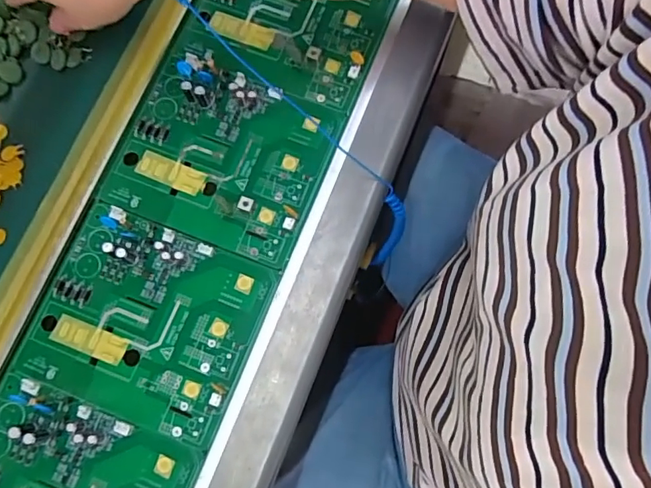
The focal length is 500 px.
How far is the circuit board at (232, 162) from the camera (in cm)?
39.9
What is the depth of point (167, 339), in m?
0.366
